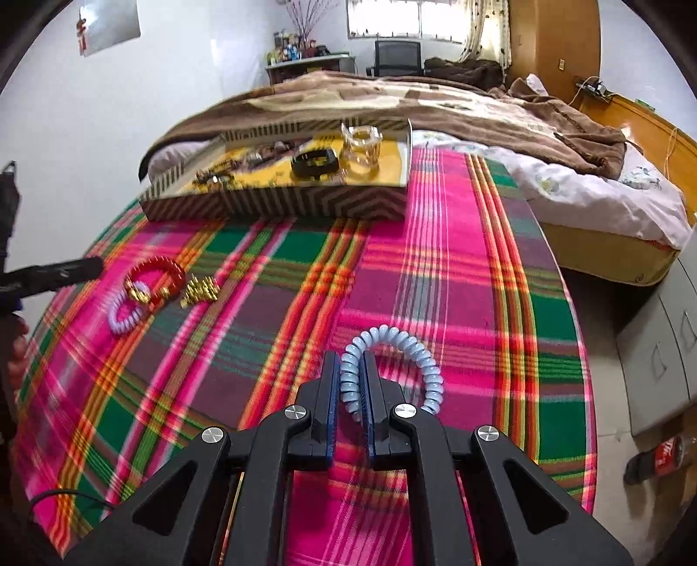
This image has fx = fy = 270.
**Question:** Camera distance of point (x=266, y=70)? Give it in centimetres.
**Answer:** 175.4 centimetres

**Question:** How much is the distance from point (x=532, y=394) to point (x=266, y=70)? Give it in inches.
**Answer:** 110.0 inches

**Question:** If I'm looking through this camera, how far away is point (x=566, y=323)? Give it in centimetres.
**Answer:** 14.0 centimetres

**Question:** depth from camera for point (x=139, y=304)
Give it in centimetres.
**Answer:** 17.5 centimetres

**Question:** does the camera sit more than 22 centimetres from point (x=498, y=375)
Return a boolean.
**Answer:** false

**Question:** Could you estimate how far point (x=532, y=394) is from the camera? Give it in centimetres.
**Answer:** 11.5 centimetres

